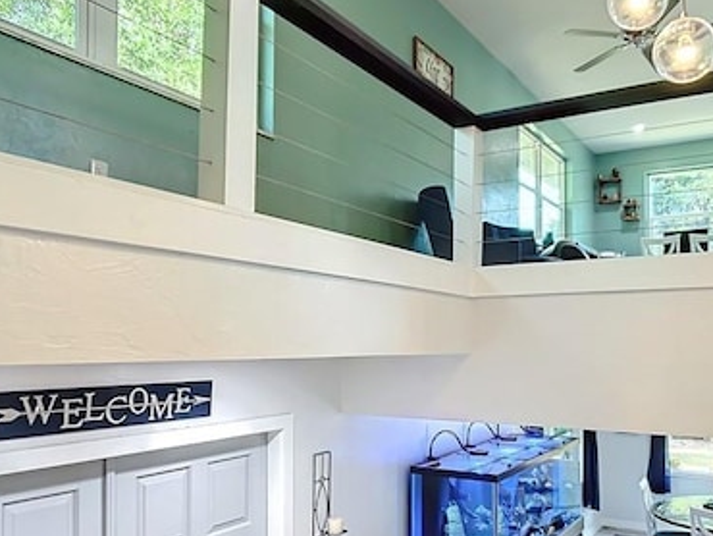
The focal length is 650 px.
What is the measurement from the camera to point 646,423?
2582 mm

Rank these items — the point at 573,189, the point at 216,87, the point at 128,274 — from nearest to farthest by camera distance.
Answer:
the point at 128,274 → the point at 216,87 → the point at 573,189

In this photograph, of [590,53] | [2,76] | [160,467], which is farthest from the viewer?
[590,53]

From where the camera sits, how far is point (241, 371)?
3.32 metres

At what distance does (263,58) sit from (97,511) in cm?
243

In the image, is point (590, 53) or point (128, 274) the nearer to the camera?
point (128, 274)

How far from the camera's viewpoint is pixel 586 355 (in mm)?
2734

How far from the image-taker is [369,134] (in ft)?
14.5

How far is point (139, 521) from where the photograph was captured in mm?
2929

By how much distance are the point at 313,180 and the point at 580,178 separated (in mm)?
5870

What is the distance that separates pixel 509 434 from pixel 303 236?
430cm

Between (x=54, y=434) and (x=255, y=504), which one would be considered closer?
(x=54, y=434)

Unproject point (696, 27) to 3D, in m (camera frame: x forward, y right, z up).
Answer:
(2.40, 1.27, 0.89)

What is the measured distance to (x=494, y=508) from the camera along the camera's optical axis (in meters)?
4.22

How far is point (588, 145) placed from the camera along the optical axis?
8.82 metres

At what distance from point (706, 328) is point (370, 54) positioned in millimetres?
1691

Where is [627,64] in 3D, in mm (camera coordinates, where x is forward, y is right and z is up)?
(6499, 2737, 2038)

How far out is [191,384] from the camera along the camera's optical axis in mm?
3078

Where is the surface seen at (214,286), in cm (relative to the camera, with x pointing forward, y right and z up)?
(182, -38, -5)

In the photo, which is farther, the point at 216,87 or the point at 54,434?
the point at 54,434

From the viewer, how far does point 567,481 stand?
5.78 metres

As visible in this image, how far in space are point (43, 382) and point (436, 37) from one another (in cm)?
419

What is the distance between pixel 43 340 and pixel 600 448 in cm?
842
